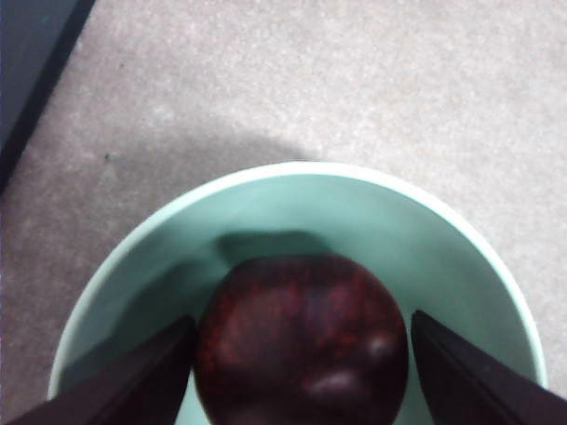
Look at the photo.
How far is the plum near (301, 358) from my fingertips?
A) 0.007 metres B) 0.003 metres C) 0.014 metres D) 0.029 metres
D)
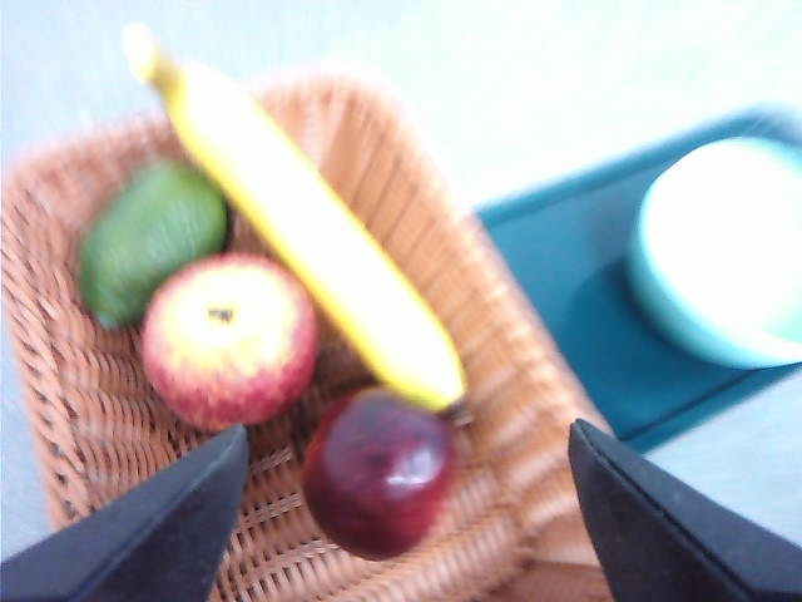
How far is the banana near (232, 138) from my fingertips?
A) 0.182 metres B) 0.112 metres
A)
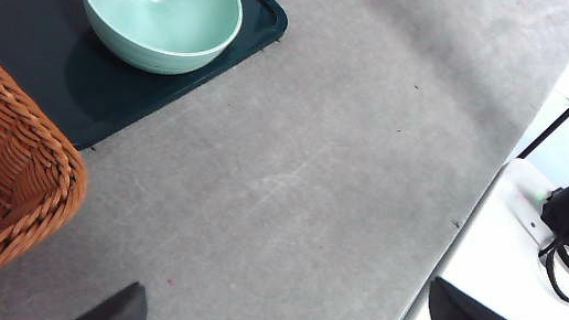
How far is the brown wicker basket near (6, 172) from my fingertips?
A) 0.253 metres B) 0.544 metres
A)
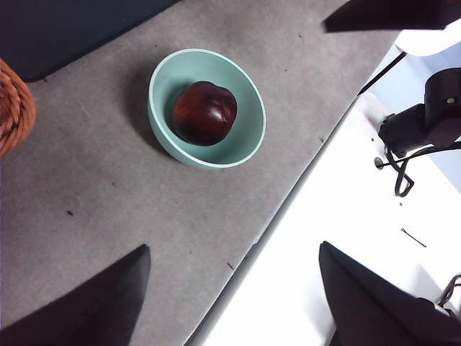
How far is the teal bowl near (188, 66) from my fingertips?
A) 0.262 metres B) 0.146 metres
A)
